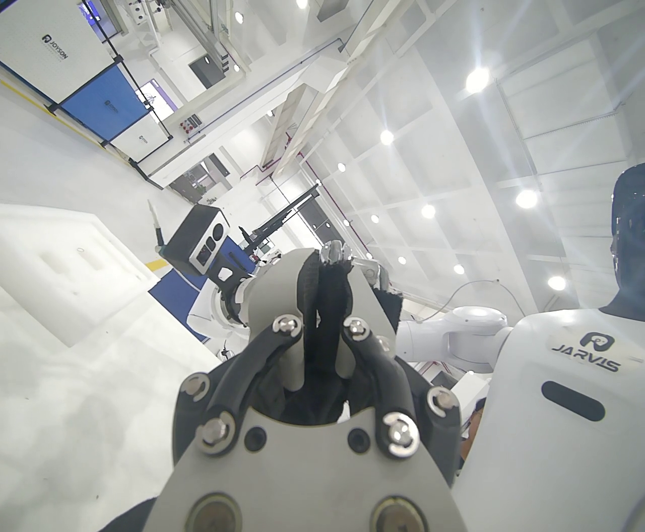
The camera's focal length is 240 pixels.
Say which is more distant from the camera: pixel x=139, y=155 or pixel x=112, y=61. pixel x=139, y=155
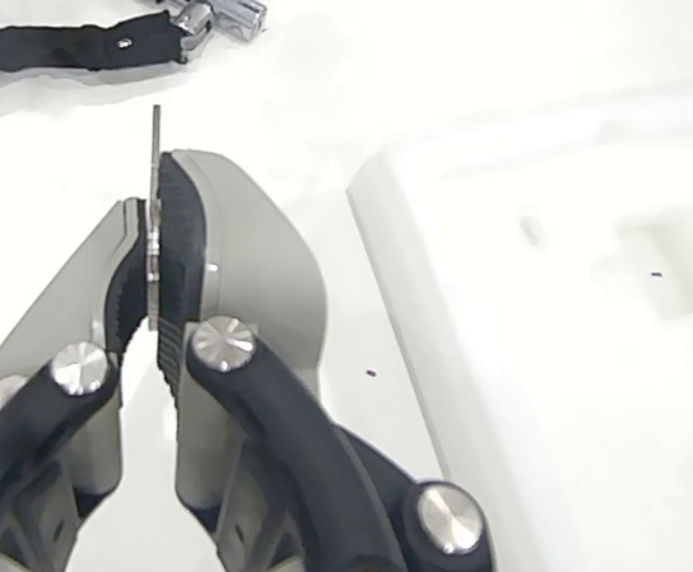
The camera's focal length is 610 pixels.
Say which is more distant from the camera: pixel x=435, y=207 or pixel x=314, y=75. pixel x=314, y=75
